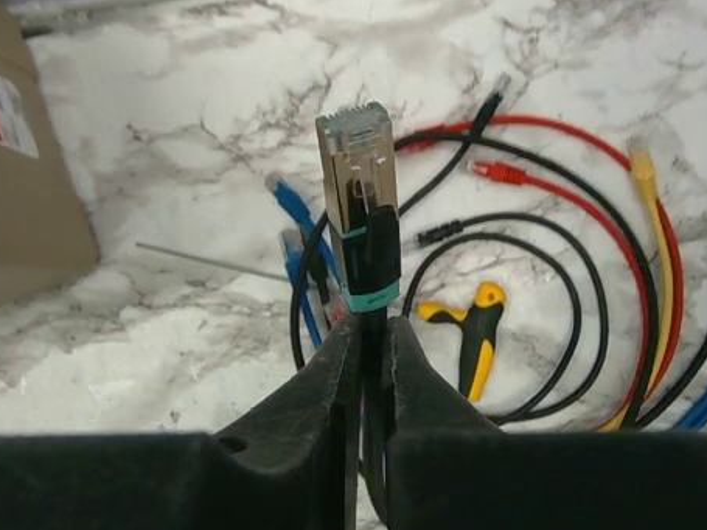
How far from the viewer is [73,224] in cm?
41.6

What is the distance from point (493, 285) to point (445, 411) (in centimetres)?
31.8

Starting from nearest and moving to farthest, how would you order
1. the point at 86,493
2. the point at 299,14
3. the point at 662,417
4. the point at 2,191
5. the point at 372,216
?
the point at 86,493
the point at 372,216
the point at 2,191
the point at 662,417
the point at 299,14

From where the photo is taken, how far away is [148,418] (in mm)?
435

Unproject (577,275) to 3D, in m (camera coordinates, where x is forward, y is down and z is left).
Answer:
(0.401, 0.007, -0.151)

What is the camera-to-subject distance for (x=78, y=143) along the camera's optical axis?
1.476 ft

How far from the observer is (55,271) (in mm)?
391

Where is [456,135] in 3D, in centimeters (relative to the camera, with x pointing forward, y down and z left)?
(40.4, -8.7, -6.9)

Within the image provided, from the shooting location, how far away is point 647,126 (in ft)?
1.311

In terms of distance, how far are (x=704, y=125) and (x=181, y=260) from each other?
0.374 meters

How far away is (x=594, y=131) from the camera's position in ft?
1.325

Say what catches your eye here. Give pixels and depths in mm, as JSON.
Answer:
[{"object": "plug", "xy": [362, 177], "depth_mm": 112}]

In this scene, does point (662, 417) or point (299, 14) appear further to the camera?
point (299, 14)

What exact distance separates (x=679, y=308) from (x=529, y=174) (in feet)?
0.438

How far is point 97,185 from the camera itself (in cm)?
44.7

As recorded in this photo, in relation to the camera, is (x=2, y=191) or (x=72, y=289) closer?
(x=2, y=191)

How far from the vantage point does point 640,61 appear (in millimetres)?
402
